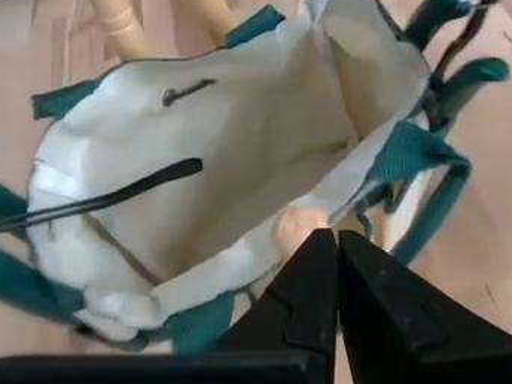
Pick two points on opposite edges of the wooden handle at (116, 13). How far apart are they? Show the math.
True size ≈ 1.7 cm
Opposite edges: (99, 22), (132, 6)
Size in the image = √((132 - 99)² + (22 - 6)²) = 37 px
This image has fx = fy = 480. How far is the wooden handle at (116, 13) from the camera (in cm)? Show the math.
Distance from the camera = focal length · true size / size in the image = 480 · 1.7 / 37 = 22.1 cm
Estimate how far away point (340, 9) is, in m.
0.231
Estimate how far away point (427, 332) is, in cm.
6.1
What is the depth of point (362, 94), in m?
0.231
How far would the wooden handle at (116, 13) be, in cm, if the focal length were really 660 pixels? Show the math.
Distance from the camera = focal length · true size / size in the image = 660 · 1.7 / 37 = 30.3 cm
